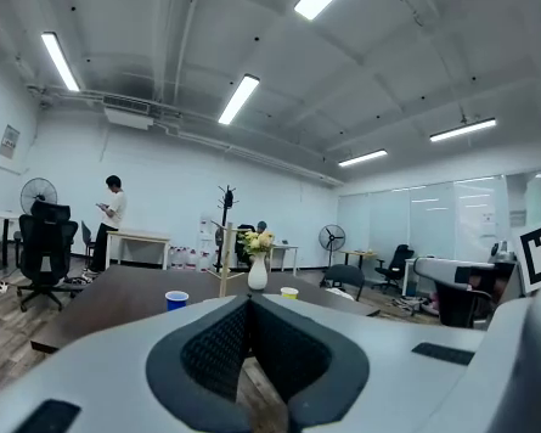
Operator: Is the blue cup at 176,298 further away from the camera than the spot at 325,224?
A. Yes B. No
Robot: B
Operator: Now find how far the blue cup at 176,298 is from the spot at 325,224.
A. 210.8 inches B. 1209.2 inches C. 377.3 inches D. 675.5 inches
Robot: A
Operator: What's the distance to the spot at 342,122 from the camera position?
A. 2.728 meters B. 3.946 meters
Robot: B
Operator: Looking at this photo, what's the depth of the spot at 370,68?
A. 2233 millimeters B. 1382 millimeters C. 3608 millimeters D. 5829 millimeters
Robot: A
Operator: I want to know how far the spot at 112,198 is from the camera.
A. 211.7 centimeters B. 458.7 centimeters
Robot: A
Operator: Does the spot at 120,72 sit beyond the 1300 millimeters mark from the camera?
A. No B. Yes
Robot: B
